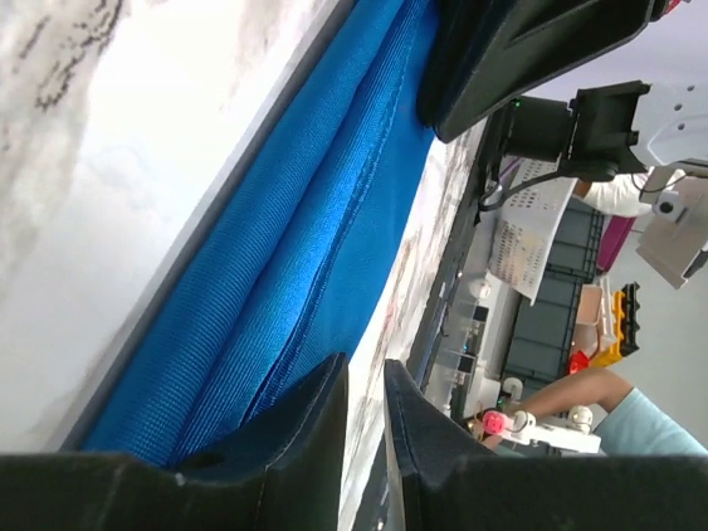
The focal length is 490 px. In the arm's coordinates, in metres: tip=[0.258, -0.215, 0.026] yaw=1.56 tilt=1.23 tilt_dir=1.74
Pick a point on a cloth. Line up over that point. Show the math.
Cloth: at (287, 252)
Where the gripper would land: (312, 357)
Offset right in the picture ~ -0.023 m
Offset up in the picture ~ 0.056 m
Picture right, in the arm's axes = (cos(yaw), sin(yaw)) = (cos(1.56), sin(1.56)) = (0.011, 1.000)
Picture up, in the arm's axes = (-sin(yaw), cos(yaw)) = (-1.000, 0.011)
Move = offset right * picture right + offset up * picture up = -0.023 * (0.011, 1.000) + 0.056 * (-1.000, 0.011) = (-0.056, -0.022) m
New position = tip + move = (0.258, -0.215) + (-0.056, -0.022) = (0.202, -0.237) m
Distance to move = sqrt((-0.056)**2 + (-0.022)**2) = 0.060 m
Lined up before the move (within 0.02 m)? 0.060 >= 0.02, so no
